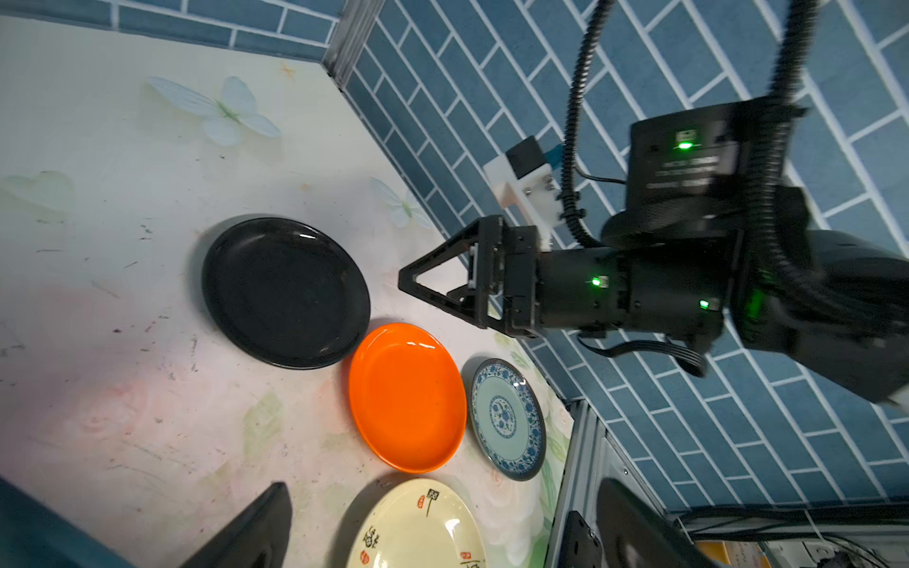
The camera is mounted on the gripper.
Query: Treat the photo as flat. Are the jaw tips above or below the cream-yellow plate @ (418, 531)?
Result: above
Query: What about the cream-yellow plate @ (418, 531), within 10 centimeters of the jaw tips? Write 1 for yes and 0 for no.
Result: 0
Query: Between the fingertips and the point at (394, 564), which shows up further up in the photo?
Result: the fingertips
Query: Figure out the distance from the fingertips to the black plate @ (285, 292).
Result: 27.6 centimeters
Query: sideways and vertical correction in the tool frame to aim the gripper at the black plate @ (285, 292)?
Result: 15.0 centimeters to the left, 3.8 centimeters down
